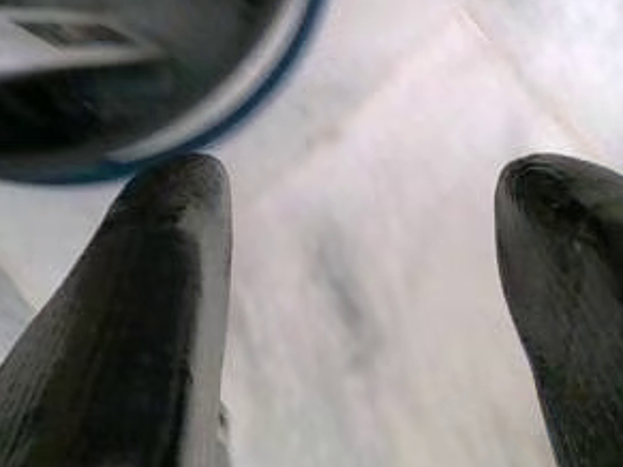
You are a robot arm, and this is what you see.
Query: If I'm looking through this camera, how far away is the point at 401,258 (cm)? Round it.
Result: 68 cm
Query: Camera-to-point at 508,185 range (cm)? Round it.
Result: 10 cm
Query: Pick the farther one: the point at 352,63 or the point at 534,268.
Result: the point at 352,63
